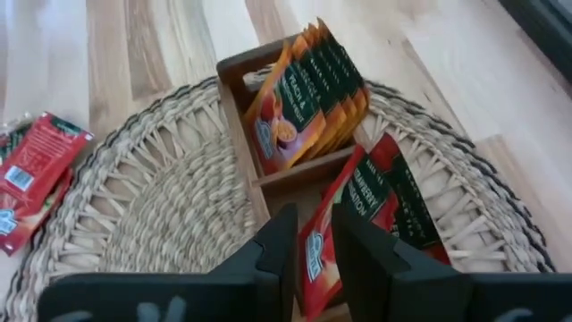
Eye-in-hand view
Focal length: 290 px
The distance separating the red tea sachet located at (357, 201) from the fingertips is 4 cm.
